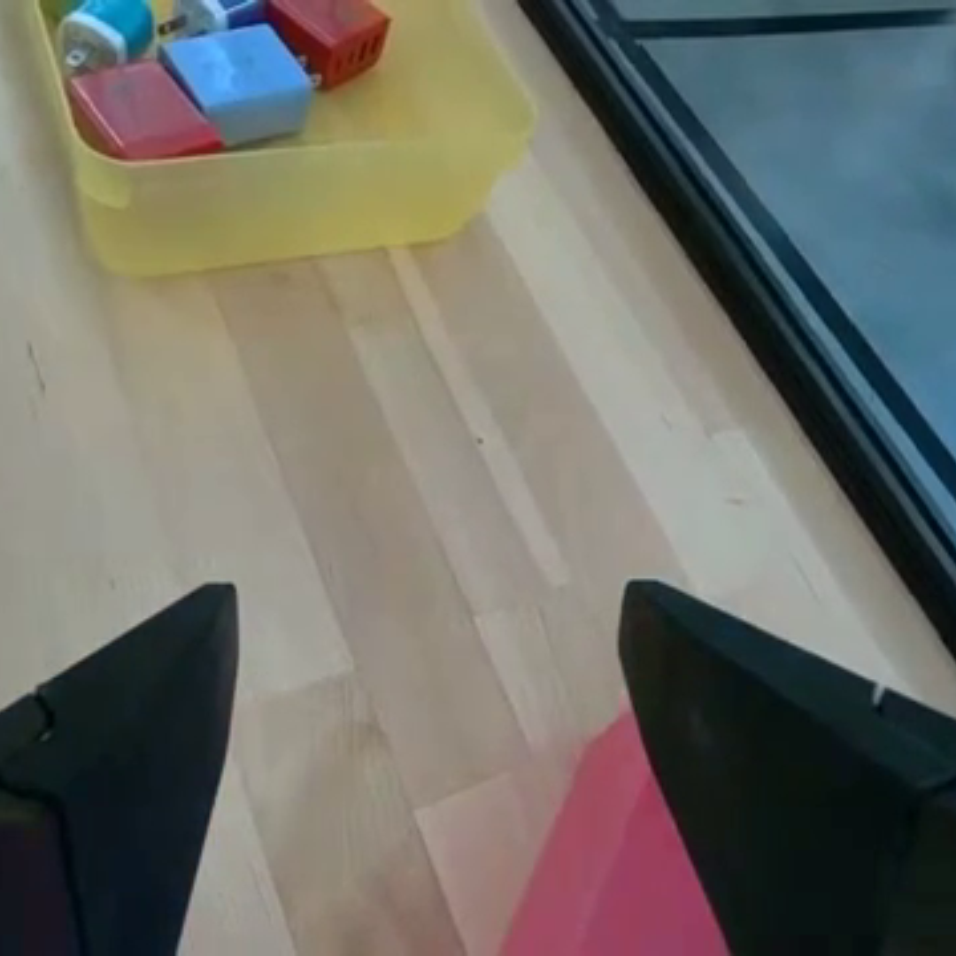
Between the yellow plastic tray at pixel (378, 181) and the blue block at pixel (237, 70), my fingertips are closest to the yellow plastic tray.
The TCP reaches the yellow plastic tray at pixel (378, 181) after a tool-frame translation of 4 mm to the left, 44 mm up and 263 mm forward.
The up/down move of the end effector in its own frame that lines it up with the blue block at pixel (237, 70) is 88 mm up.
